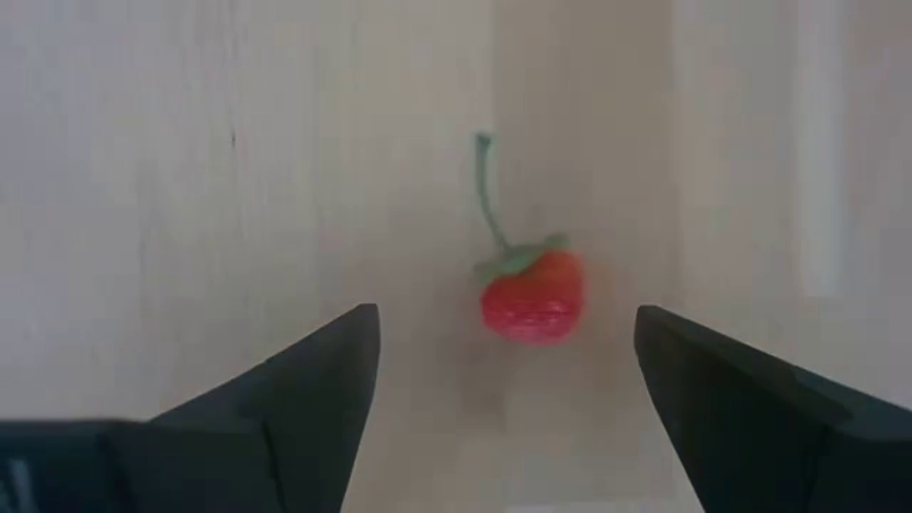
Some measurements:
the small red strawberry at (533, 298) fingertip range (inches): 0.5
